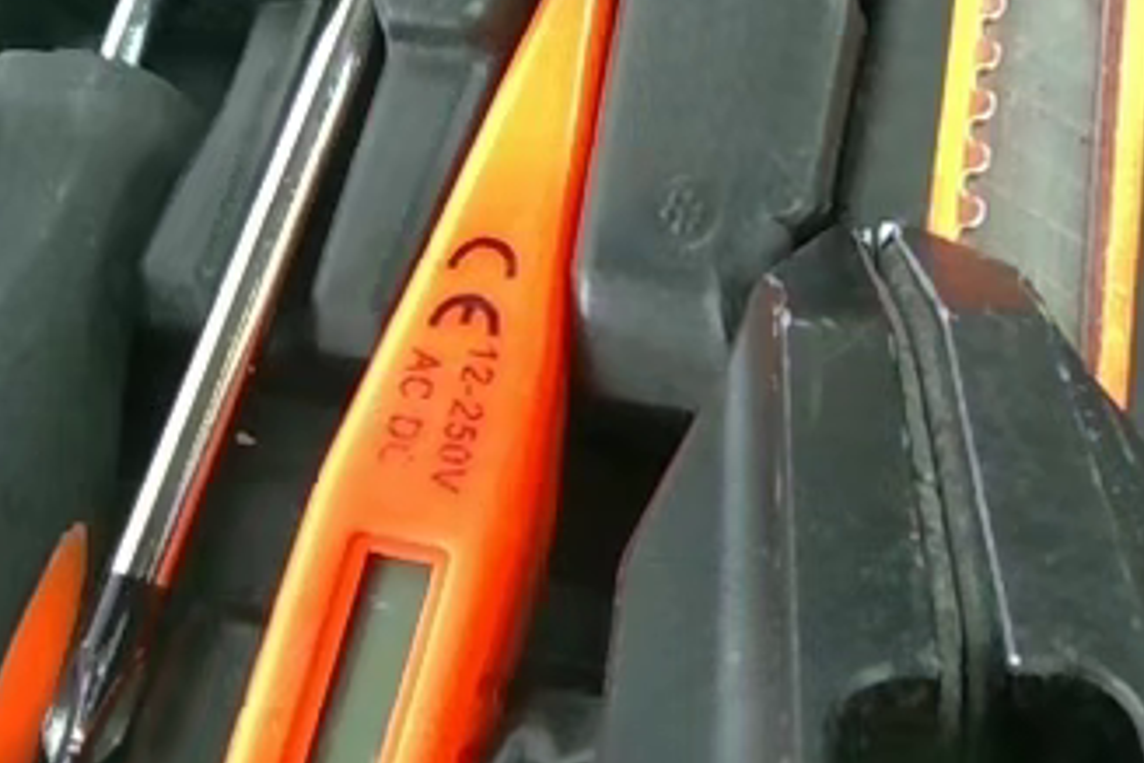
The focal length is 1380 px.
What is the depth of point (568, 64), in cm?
11.5
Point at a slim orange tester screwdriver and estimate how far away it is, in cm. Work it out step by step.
Pixel: (404, 516)
Opposite edges: (312, 487), (546, 559)
Size in pixels = √((546 - 312)² + (559 - 487)²) = 245 px
Physical size ≈ 1.8 cm
Distance = focal length × physical size / size in pixels = 1380 × 1.8 / 245 = 10.1 cm
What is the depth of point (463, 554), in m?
0.098
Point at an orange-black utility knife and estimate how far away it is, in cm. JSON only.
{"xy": [1068, 29], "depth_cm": 11.1}
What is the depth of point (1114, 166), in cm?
10.6
